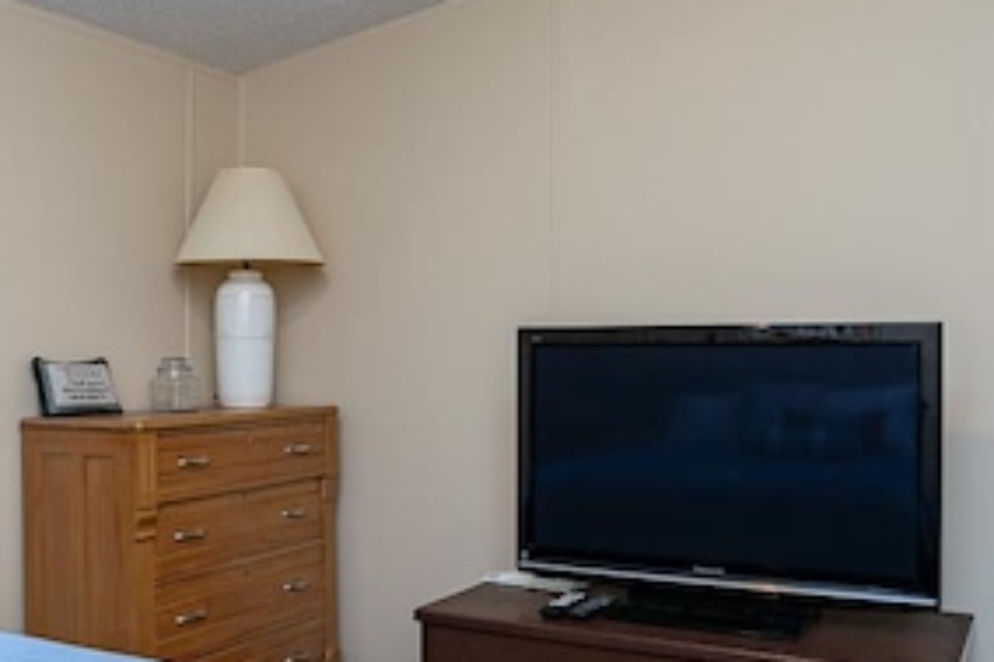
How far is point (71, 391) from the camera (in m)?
3.16
